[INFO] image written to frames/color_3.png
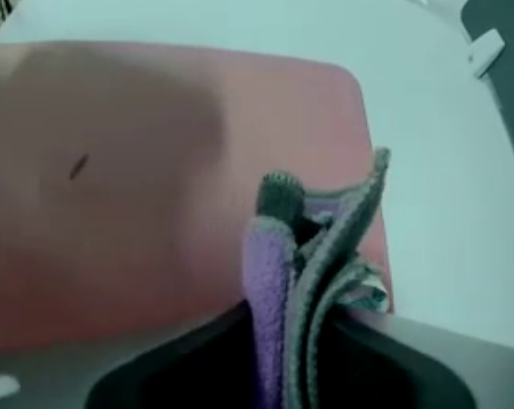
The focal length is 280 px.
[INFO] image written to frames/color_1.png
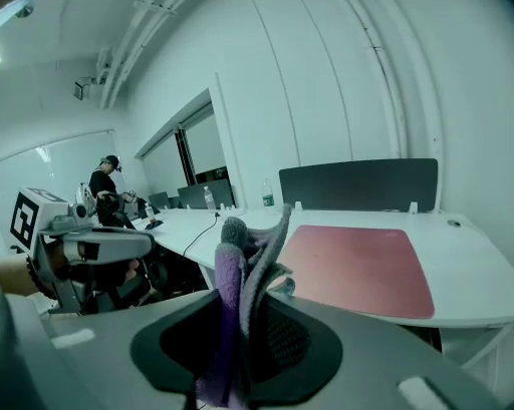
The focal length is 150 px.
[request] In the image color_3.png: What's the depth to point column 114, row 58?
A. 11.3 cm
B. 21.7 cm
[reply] B.
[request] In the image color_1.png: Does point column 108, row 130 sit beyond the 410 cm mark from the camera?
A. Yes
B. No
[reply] B.
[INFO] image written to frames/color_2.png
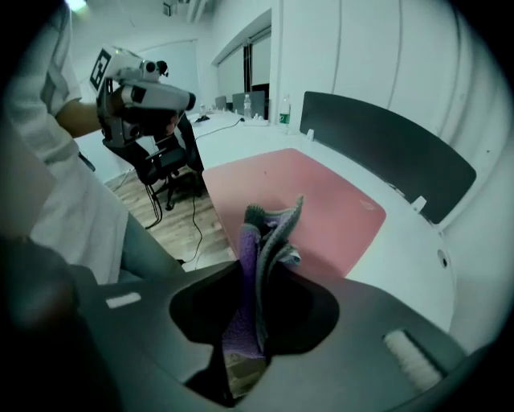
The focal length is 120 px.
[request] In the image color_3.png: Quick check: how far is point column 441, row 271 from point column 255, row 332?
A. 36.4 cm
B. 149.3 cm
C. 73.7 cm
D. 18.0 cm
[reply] D.
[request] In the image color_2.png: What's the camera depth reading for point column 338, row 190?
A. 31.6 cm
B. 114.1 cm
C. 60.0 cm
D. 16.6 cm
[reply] A.
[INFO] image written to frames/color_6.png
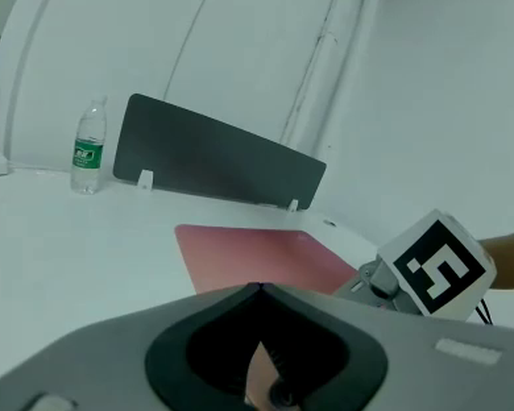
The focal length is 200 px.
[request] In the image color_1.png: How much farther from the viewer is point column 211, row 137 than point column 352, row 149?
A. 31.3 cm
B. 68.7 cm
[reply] B.
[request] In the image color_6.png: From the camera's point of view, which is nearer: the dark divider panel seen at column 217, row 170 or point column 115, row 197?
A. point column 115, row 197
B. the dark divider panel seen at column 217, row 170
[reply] A.
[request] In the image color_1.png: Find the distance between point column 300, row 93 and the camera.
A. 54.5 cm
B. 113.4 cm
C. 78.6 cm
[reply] C.
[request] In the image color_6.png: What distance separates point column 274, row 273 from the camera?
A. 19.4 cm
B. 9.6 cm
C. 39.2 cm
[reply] C.
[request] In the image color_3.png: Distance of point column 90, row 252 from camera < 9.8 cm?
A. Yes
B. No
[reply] B.
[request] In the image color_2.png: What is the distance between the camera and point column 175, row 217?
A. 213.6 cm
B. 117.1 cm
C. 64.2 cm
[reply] B.
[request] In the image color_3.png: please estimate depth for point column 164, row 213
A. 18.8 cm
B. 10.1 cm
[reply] A.
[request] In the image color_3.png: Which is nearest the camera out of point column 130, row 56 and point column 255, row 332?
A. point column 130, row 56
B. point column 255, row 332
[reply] B.
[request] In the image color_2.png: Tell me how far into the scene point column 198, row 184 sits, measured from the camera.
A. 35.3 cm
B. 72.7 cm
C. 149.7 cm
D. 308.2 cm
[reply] C.
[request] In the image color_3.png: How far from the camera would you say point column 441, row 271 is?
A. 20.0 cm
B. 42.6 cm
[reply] A.
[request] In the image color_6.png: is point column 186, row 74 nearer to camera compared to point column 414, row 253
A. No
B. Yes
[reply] A.
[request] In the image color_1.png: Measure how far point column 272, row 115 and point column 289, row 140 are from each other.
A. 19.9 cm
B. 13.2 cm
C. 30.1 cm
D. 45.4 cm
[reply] A.
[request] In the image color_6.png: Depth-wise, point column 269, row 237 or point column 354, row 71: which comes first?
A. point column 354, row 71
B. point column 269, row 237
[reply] B.
